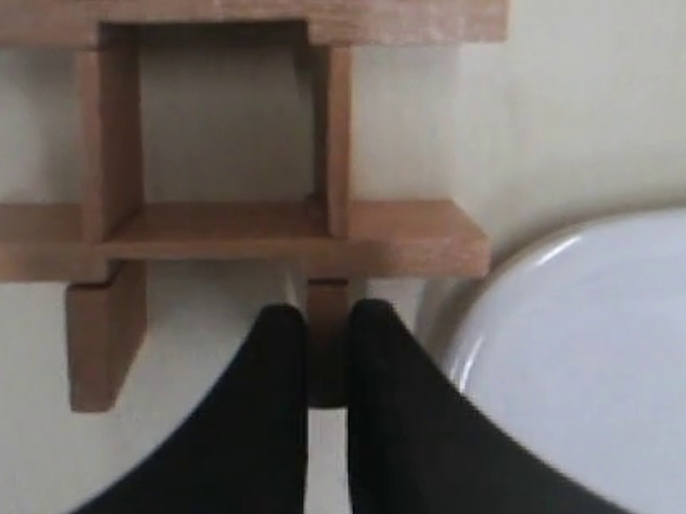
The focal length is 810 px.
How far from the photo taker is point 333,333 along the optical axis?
113 millimetres

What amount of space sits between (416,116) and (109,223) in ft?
0.17

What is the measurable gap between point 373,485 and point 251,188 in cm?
5.7

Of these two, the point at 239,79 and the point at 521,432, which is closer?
the point at 239,79

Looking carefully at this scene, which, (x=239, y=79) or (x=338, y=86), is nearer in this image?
(x=338, y=86)

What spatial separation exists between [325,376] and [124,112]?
4.7cm

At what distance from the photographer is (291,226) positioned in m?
0.12

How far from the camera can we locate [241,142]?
0.417ft

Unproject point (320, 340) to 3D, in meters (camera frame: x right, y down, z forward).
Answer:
(-0.003, 0.011, 0.114)

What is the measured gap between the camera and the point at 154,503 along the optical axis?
0.222ft

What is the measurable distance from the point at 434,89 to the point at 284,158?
0.03 metres

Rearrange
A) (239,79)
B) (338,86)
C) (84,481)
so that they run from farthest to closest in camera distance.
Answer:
1. (84,481)
2. (239,79)
3. (338,86)

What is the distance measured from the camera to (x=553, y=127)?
0.13 metres

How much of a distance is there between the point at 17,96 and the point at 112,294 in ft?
0.12

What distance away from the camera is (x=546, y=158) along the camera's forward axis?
132 millimetres

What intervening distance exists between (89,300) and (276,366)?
0.096ft

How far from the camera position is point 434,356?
0.465 feet

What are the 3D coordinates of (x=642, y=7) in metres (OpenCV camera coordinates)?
(0.046, -0.038, 0.125)

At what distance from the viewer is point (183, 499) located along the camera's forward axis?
0.07 metres

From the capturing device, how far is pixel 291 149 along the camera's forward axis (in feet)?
0.42

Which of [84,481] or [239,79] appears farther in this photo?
[84,481]

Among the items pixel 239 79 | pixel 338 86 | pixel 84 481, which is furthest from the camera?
pixel 84 481

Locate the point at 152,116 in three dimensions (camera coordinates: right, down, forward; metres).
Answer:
(-0.030, -0.022, 0.124)
